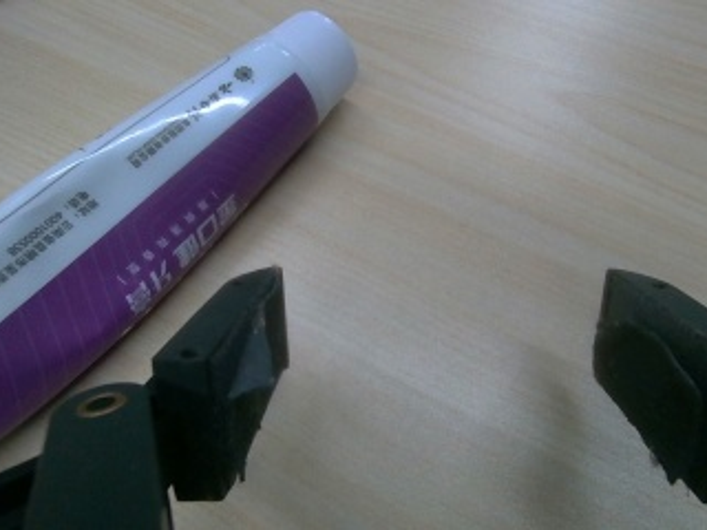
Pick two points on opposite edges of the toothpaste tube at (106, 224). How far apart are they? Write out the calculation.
Physical span ≈ 3.8 cm
Edges: (57, 164), (165, 295)
Apparent span = √((165 − 57)² + (295 − 164)²) = 170 px
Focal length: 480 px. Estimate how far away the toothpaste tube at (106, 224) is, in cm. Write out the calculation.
Distance = focal length × physical span ÷ apparent span = 480 × 3.8 ÷ 170 = 10.7 cm
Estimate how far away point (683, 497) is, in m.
0.107
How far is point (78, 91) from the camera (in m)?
0.164
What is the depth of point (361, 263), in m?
0.134
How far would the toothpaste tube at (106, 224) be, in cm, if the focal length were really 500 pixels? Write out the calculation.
Distance = focal length × physical span ÷ apparent span = 500 × 3.8 ÷ 170 = 11.2 cm
